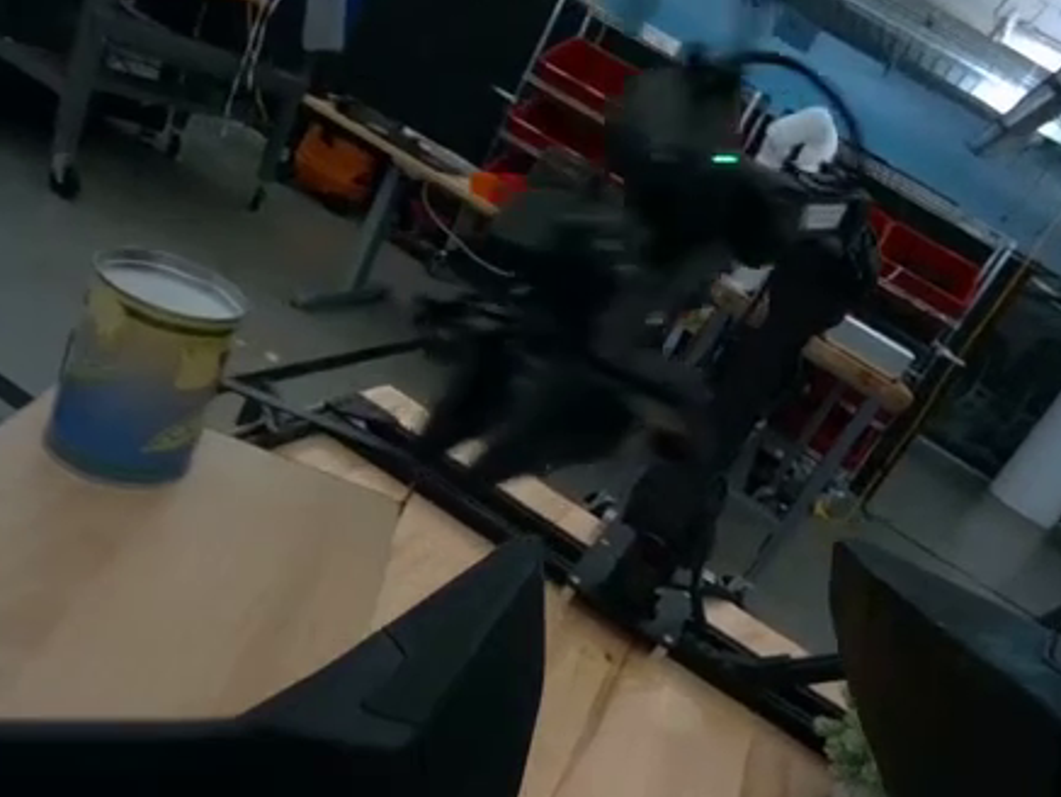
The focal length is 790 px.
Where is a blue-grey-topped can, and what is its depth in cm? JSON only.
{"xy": [151, 336], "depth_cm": 35.2}
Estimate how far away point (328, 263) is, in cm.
416.9
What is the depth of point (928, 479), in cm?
574.5
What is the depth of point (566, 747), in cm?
60.6
